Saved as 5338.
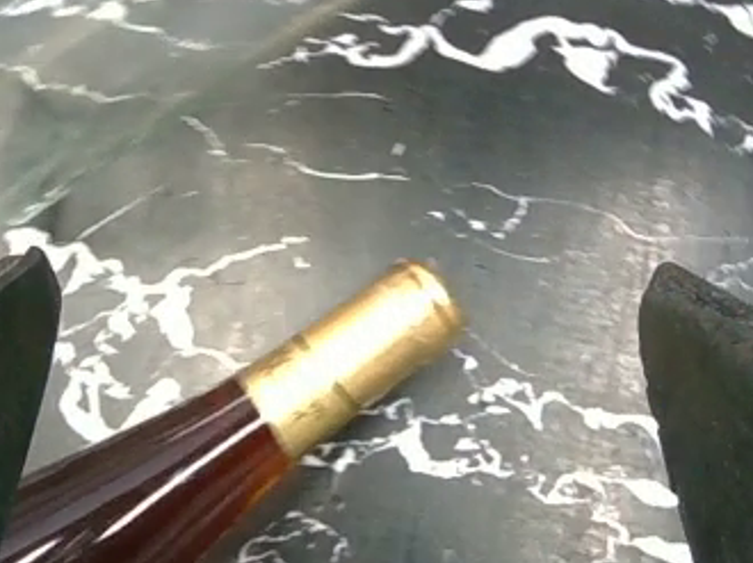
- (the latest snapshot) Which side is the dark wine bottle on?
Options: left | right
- left
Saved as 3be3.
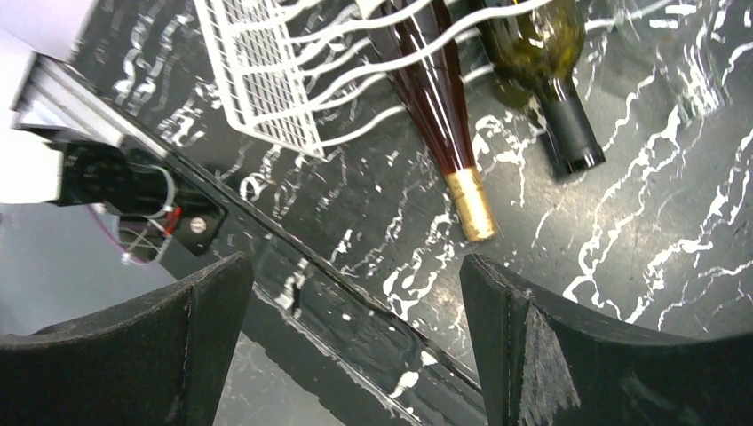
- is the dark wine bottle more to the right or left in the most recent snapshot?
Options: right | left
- right
